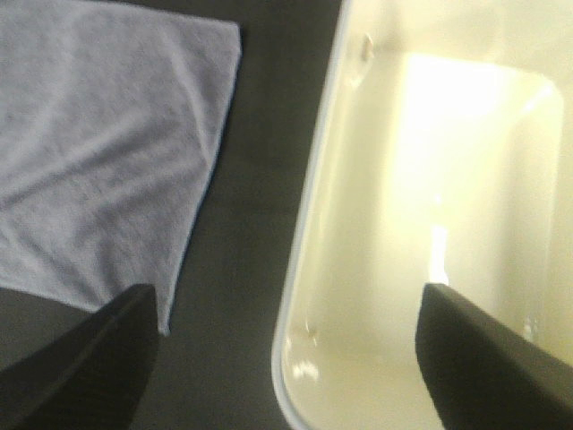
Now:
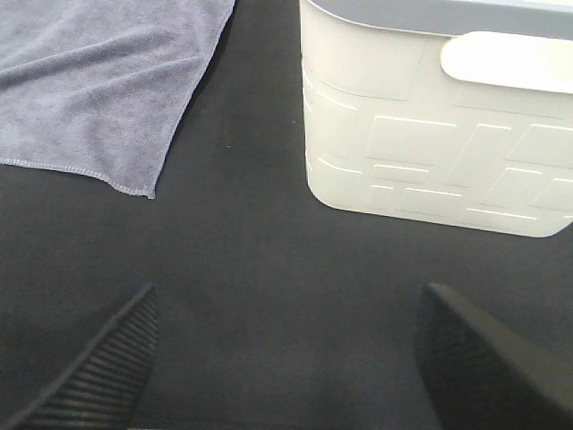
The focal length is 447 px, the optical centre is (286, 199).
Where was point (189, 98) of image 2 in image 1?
[194, 216]
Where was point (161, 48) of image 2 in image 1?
[161, 143]
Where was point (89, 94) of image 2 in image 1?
[96, 214]
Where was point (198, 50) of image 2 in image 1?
[199, 148]
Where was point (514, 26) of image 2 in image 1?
out of view
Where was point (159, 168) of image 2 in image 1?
[171, 299]
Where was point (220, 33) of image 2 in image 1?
[222, 125]
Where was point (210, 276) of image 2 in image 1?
[221, 418]
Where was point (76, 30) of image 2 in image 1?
[70, 116]
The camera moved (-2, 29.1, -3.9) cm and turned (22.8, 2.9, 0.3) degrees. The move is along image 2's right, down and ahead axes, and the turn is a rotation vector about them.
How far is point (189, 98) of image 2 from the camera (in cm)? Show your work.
Same point in image 1: (194, 216)
Lens distortion: small
With the camera's turn undone = (194, 216) rotated by (-22.8, -2.9, -0.3) degrees = (160, 409)
Disparity in y = 409 - 98 = 311 px
Pixels from centre = 409 - 199 = 210 px
Depth = (focal length · move down - pixels from centre · move ahead) / disparity = (447 · 29.1 - 210 · (-3.9)) / 311 = (13007.7 - (-819)) / 311 = 13826.7 / 311 = 44.5 cm
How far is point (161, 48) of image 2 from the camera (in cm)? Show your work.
Same point in image 1: (161, 143)
Lens distortion: small
With the camera's turn undone = (161, 143) rotated by (-22.8, -2.9, -0.3) degrees = (132, 326)
Disparity in y = 326 - 48 = 278 px
Pixels from centre = 326 - 199 = 127 px
Depth = (focal length · move down - pixels from centre · move ahead) / disparity = (447 · 29.1 - 127 · (-3.9)) / 278 = (13007.7 - (-495.3)) / 278 = 13503 / 278 = 48.6 cm
